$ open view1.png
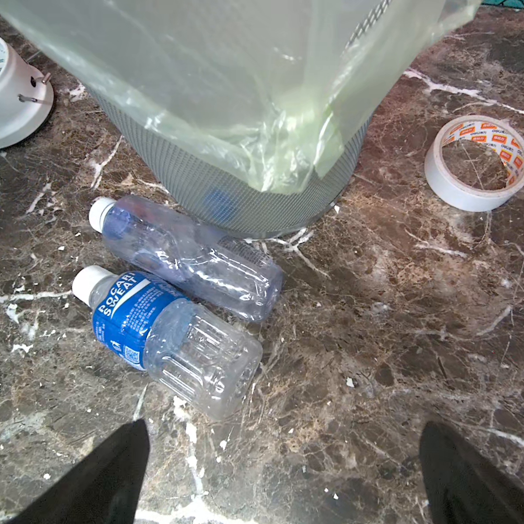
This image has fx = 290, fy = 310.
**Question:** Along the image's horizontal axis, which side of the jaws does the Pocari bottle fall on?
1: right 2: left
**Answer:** 2

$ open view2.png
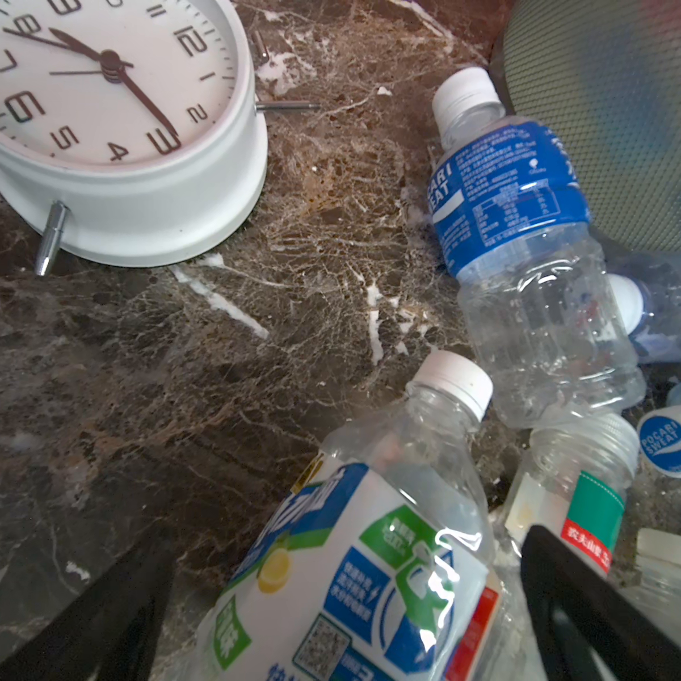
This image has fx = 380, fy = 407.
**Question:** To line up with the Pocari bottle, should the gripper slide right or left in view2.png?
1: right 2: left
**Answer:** 1

